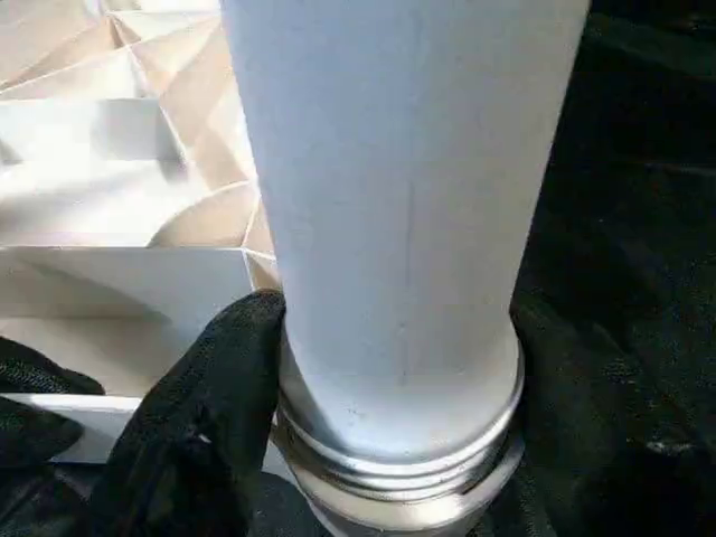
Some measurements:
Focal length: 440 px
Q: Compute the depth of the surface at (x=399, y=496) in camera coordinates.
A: About 8 centimetres.
